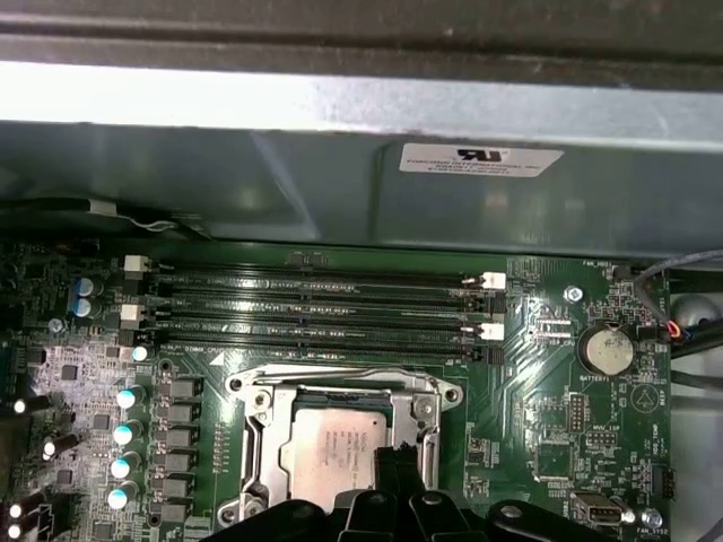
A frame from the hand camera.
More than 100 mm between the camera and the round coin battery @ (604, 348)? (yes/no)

yes

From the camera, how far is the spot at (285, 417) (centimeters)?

18.7 cm.

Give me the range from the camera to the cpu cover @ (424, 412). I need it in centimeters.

18.8 cm, roughly.

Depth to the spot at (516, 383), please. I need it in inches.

I'd estimate 7.7 in.

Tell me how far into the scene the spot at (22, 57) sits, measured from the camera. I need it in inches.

2.0 in or so.

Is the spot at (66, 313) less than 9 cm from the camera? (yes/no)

no

